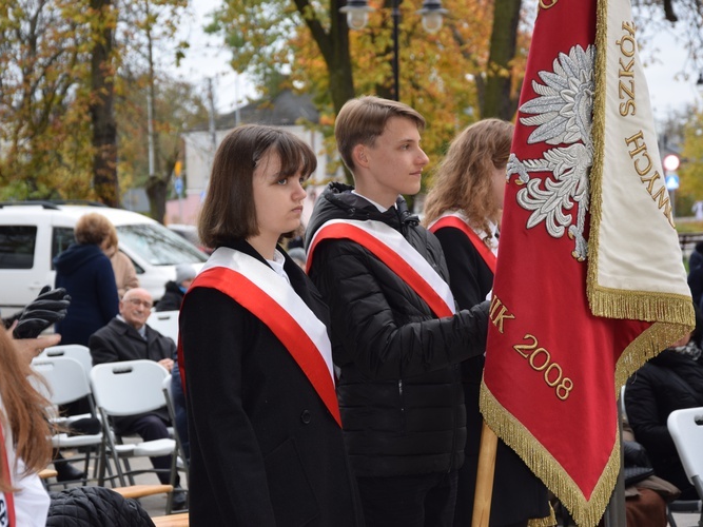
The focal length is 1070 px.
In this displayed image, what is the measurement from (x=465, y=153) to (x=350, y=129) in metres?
0.51

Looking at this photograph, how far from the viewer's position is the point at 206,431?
258cm

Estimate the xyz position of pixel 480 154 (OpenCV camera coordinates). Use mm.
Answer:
(449, -381, 3726)

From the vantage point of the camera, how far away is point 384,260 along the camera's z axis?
3.21 metres

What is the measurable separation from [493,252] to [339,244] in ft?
2.24

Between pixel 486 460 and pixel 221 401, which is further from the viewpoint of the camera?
pixel 486 460

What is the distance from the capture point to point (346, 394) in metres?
3.25

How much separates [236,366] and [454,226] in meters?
1.27

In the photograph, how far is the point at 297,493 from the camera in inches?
104

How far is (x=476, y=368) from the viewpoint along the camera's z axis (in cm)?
357

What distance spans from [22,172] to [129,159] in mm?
12173

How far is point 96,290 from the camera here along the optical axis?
8.62 meters

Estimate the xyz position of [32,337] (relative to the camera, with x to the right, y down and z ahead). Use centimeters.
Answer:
(-80, 19, 267)

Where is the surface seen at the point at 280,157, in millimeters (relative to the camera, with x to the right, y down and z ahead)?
(-186, -279, 2809)

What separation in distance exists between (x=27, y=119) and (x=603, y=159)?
50.5ft

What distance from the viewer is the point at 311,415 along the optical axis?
2706 mm

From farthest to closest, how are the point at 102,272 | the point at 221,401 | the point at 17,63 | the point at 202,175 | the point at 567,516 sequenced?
the point at 202,175, the point at 17,63, the point at 102,272, the point at 567,516, the point at 221,401

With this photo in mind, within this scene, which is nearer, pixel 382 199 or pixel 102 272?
pixel 382 199

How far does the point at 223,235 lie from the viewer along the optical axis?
281cm

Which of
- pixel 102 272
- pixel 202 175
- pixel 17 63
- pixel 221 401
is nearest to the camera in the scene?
pixel 221 401

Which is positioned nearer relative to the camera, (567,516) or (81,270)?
(567,516)

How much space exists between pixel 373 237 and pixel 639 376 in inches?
106

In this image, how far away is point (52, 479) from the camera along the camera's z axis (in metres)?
7.84
